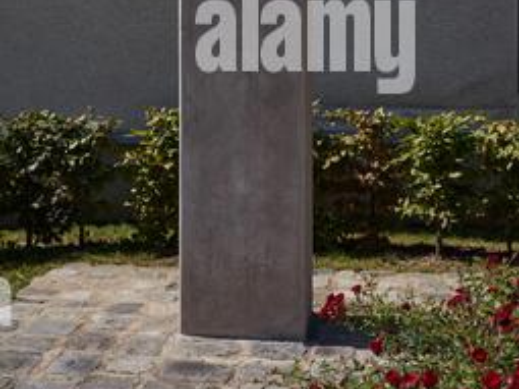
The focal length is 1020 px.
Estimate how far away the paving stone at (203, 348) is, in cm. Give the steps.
Edge pixels: (170, 342), (247, 351)
Actual size ≈ 37.7 cm
Apparent size = sqrt((247 - 170)^2 + (351 - 342)^2) = 78 px
Depth = focal length * actual size / apparent size = 1020 * 37.7 / 78 = 493.0 cm
